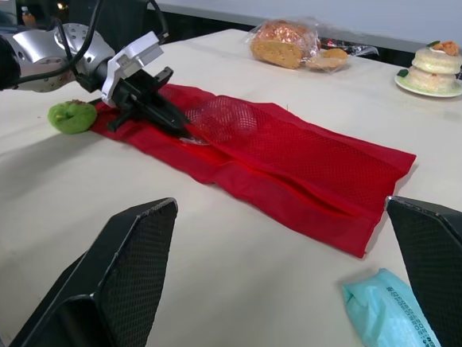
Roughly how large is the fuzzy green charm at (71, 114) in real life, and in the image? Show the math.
Real span ≈ 4.3 cm
Edge pixels: (69, 101), (75, 133)
Span in pixels = √((75 − 69)² + (133 − 101)²) = 33 px
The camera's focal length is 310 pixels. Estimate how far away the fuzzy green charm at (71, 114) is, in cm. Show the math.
Distance = focal length × real span / span in pixels = 310 × 4.3 / 33 = 40.4 cm
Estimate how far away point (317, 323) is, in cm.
21.3
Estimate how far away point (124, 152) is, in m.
0.383
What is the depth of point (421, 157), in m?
0.377
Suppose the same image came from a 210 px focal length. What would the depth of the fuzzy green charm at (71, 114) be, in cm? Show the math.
Distance = focal length × real span / span in pixels = 210 × 4.3 / 33 = 27.4 cm
